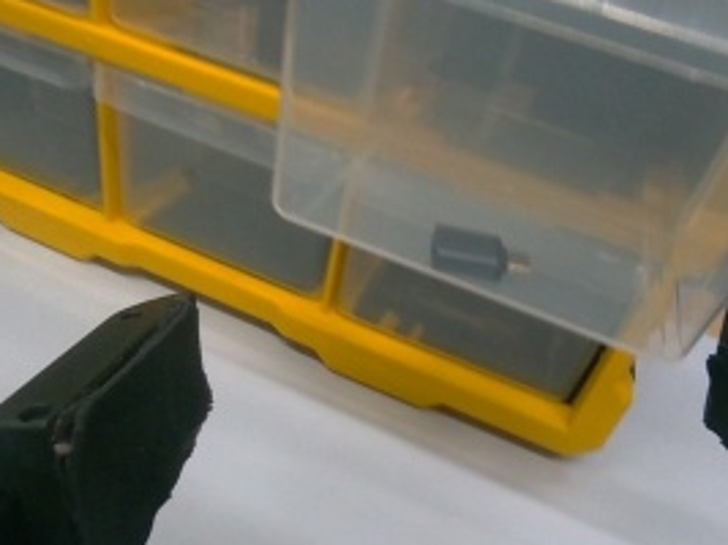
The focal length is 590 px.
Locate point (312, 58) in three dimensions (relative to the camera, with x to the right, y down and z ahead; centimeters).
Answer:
(-1.2, -5.0, 14.2)

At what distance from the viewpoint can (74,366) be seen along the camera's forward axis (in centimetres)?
7.3

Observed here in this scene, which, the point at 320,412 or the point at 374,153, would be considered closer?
the point at 374,153

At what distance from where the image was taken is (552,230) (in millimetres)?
144

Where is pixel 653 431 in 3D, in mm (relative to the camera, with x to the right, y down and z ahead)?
(147, 81, 290)

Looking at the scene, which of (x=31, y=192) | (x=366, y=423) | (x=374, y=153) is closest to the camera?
(x=374, y=153)

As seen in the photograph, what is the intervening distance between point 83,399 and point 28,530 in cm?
1.5

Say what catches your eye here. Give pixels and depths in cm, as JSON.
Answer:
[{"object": "small component", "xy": [470, 252], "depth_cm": 15.2}]

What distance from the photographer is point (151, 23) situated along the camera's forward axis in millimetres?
245

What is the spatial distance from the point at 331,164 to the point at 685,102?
82 millimetres

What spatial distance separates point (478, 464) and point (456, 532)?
0.037 m

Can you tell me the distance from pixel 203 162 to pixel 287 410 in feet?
0.378

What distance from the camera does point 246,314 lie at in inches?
11.99

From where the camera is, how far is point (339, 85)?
144 millimetres

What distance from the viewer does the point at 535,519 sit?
0.237 meters

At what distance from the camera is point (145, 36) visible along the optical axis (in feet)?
0.816

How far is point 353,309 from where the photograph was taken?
27.6cm

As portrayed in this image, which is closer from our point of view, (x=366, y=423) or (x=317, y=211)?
(x=317, y=211)
